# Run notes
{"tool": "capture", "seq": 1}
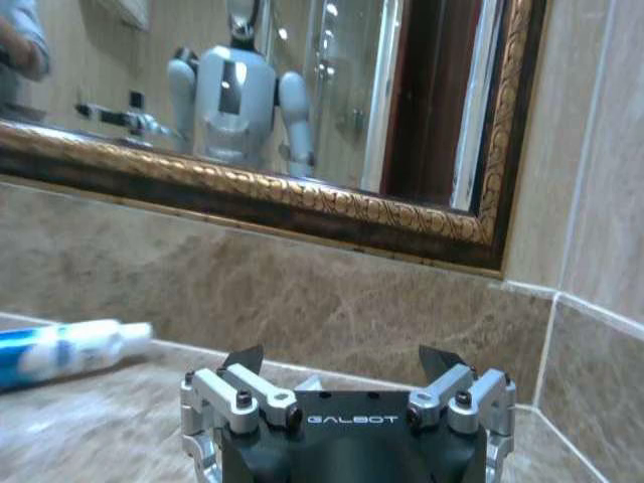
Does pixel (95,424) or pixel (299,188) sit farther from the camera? pixel (299,188)
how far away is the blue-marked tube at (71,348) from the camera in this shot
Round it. about 31 centimeters
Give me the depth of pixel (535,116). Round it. about 41 centimeters
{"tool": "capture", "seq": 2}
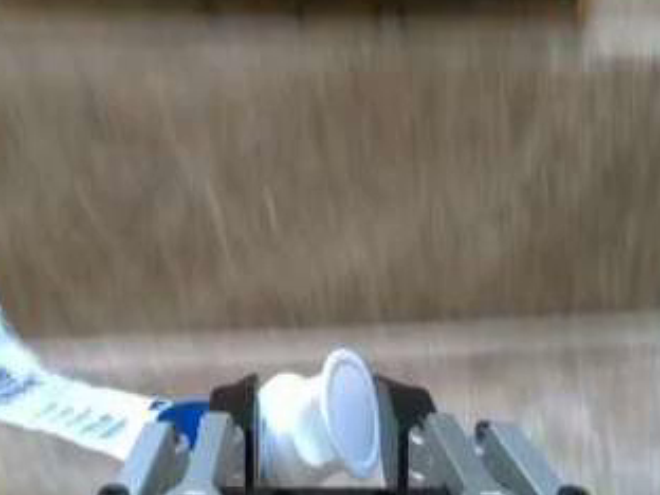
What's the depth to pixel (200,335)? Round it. about 36 centimeters
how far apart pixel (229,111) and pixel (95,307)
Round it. about 10 centimeters
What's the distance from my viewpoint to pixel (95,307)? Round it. about 34 centimeters
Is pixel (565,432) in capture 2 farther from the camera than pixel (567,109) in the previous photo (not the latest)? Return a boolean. false
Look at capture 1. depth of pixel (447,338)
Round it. about 43 centimeters
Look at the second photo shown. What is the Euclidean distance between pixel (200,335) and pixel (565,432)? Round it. about 18 centimeters
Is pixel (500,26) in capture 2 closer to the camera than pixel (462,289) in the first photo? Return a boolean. true
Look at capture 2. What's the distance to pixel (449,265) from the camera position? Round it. about 37 centimeters
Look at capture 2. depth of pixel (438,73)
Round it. about 35 centimeters
